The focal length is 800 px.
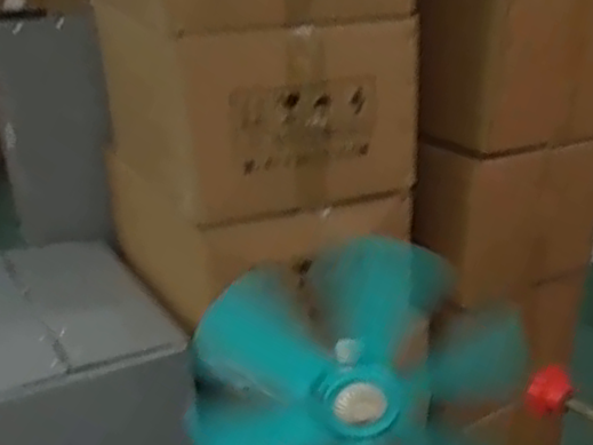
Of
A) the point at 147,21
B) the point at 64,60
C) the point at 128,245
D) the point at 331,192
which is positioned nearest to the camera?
the point at 147,21

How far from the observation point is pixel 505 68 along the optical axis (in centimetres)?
114.3

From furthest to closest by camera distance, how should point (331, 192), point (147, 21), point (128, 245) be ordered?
1. point (128, 245)
2. point (331, 192)
3. point (147, 21)

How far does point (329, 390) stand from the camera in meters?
0.912

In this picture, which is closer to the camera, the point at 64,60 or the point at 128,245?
the point at 128,245

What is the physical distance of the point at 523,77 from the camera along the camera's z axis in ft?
3.851

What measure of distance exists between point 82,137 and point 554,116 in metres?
0.966

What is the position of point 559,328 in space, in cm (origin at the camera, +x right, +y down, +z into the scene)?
(48.7, 19.6, 143.2)

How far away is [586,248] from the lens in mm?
1410

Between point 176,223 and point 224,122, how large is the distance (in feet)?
0.532

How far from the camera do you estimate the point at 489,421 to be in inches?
54.69

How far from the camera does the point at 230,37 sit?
1026 mm

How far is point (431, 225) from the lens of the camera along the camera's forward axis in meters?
1.237

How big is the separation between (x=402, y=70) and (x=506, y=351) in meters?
0.541

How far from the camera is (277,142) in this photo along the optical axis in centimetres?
108.5

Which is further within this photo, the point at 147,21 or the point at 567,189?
the point at 567,189

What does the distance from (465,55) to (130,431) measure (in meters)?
0.719

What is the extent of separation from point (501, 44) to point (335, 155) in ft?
0.925

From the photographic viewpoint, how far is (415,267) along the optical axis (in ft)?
4.033

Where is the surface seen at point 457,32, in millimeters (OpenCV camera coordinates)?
(227, -266, 1124)

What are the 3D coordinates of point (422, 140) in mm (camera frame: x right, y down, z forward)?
(187, -122, 1180)

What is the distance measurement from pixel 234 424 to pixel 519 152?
60.4 cm
